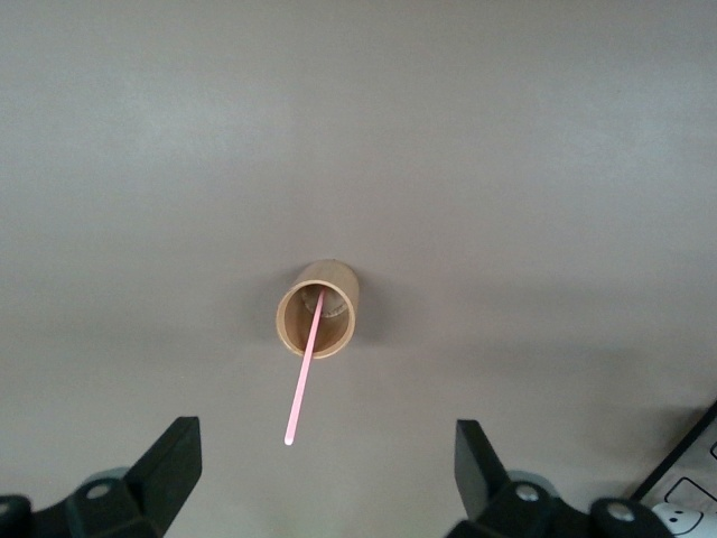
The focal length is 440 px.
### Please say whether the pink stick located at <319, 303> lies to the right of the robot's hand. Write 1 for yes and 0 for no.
0

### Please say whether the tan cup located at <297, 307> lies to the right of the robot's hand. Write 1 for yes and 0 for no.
0

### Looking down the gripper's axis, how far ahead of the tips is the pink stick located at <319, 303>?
About 0.33 m.

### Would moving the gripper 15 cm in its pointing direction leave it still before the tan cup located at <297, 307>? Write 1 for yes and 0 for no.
1

